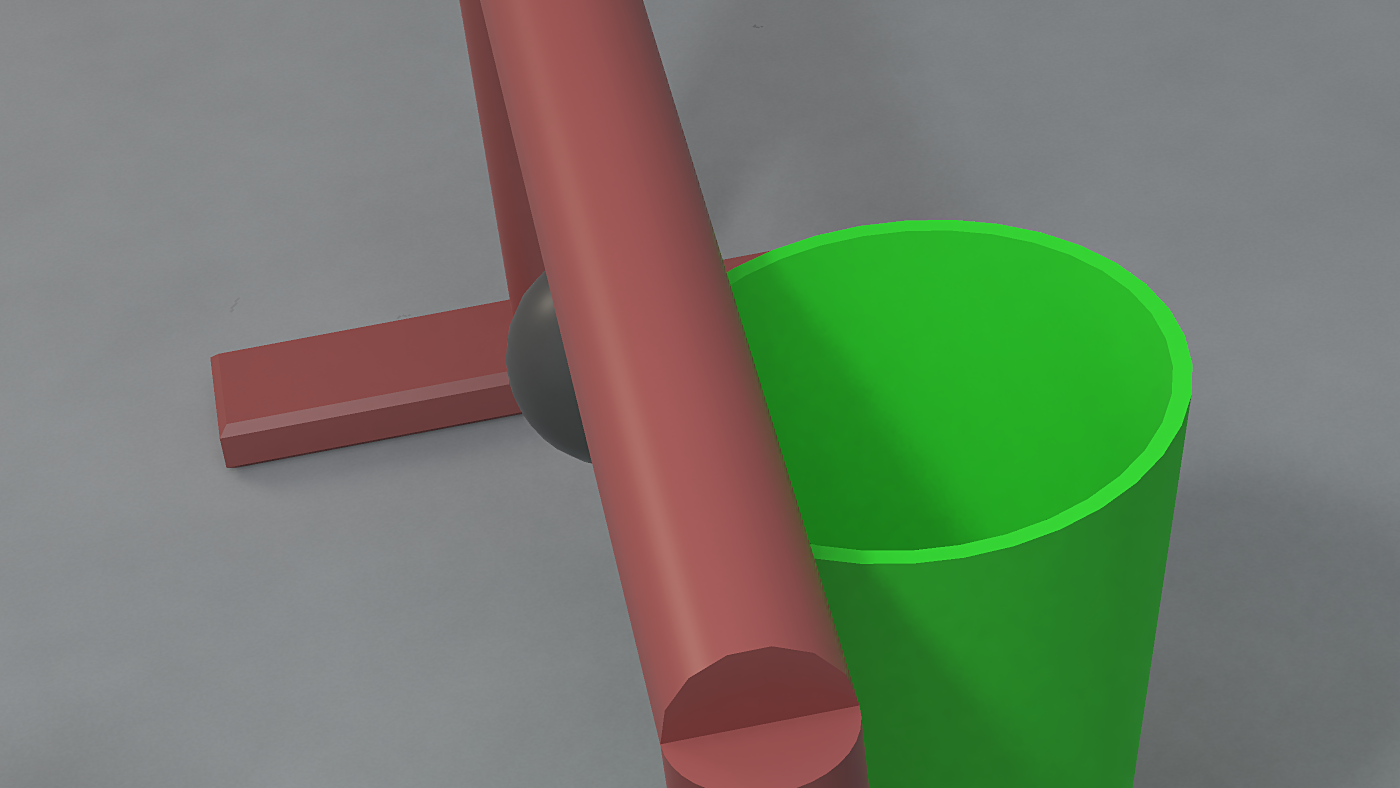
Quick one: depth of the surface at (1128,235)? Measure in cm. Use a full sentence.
The distance from the camera to the surface at (1128,235) comes out to 87.8 cm.
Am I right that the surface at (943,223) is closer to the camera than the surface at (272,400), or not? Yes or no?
Yes
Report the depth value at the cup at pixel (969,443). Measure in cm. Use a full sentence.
In camera coordinates, the cup at pixel (969,443) has a depth of 65.7 cm.
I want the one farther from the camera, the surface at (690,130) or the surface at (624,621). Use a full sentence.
Of the surface at (690,130) and the surface at (624,621), the more remote from the camera is the surface at (690,130).
